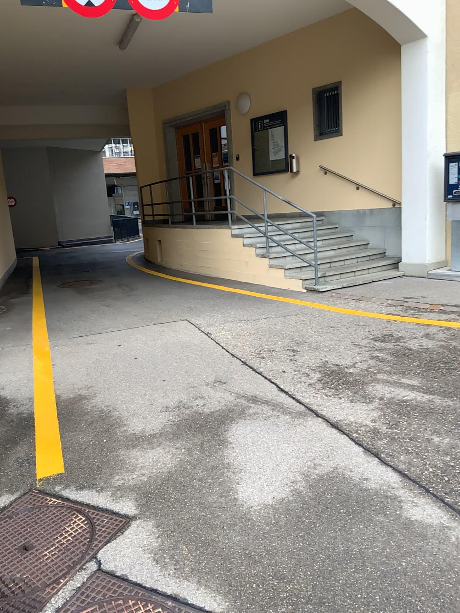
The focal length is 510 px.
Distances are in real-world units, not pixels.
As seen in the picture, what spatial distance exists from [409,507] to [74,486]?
1756 millimetres

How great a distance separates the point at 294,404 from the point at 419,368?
1.19m

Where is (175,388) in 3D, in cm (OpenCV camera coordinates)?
(-43, 70, 404)

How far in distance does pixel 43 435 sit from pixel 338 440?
1.72m

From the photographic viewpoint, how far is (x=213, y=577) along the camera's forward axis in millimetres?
2088

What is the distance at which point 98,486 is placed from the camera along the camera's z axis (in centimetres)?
279

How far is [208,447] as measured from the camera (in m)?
3.11

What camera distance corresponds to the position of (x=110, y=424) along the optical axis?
3502 mm

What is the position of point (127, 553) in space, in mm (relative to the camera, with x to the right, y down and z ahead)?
(-452, 1124, 2258)

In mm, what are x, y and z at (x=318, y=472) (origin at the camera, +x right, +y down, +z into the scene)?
(492, 943, 2793)

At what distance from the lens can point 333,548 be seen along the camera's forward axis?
2203 millimetres

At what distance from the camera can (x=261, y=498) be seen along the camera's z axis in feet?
8.50

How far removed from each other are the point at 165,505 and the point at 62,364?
2485 mm

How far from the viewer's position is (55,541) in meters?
2.38

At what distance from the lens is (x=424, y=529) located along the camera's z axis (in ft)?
7.49

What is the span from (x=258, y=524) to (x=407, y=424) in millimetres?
1321

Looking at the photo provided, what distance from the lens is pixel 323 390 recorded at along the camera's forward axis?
150 inches
